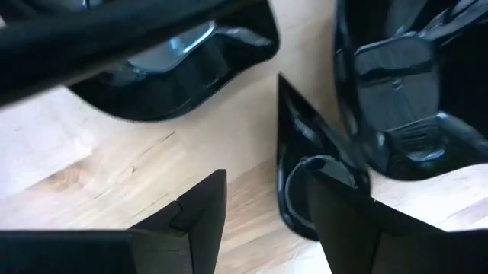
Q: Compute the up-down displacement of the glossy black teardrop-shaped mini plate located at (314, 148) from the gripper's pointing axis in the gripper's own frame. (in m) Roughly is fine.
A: 0.01 metres up.
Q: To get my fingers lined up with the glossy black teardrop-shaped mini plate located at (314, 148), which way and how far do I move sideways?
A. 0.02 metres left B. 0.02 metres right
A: B
